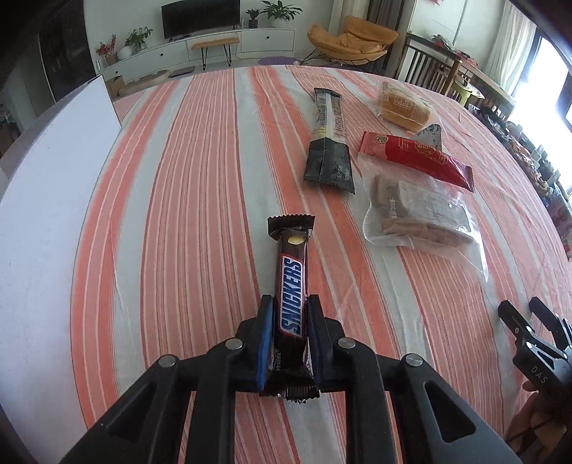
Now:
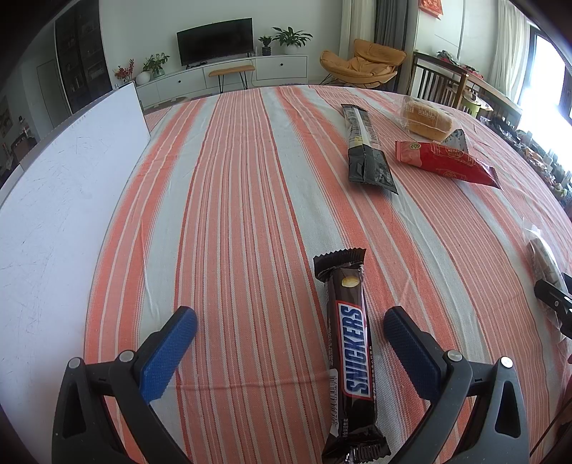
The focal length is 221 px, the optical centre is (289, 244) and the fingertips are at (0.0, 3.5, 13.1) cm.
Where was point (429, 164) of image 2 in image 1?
[395, 159]
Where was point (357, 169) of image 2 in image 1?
[314, 166]
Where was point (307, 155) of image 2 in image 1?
[268, 149]
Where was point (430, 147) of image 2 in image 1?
[398, 141]
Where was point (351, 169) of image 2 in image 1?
[308, 166]
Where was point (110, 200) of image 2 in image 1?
[81, 203]
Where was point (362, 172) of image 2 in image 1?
[319, 170]
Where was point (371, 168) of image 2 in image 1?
[329, 165]
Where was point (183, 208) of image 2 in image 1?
[146, 208]
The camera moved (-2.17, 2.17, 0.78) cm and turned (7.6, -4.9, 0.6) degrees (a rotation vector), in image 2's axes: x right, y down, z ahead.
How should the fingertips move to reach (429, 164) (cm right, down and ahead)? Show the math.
Match in image 1: (395, 159)
Lens distortion: too large to triangulate
Estimated depth ~ 18.4 cm
Right of the camera ~ 14.6 cm
Down from the camera ~ -8.4 cm
Offset = (right, down, depth) - fingertips = (14.6, -8.4, 18.4) - (0.0, 3.5, 13.1) = (14.6, -11.9, 5.3) cm
If I closed now, would that point be between the fingertips? no
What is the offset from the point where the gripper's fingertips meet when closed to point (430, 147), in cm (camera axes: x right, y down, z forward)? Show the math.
Match in image 1: (398, 141)
Lens distortion: too large to triangulate
Estimated depth ~ 17.6 cm
Right of the camera ~ 14.6 cm
Down from the camera ~ -10.1 cm
Offset = (right, down, depth) - fingertips = (14.6, -10.1, 17.6) - (0.0, 3.5, 13.1) = (14.6, -13.6, 4.5) cm
If I closed now, would that point be between the fingertips? no
